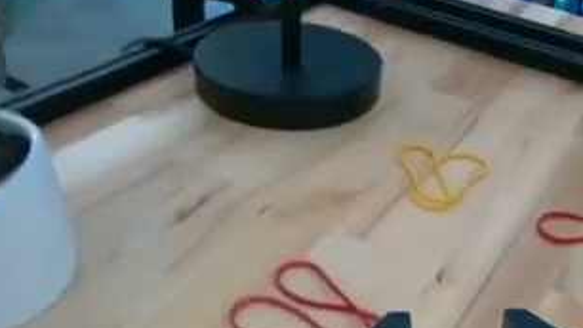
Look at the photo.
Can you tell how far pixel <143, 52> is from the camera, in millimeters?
552 millimeters
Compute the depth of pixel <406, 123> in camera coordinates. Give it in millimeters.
493 millimeters
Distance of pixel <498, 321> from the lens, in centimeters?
31.5 centimeters
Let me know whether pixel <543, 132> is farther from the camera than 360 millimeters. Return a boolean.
true
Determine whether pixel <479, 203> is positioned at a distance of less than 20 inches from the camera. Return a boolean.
true
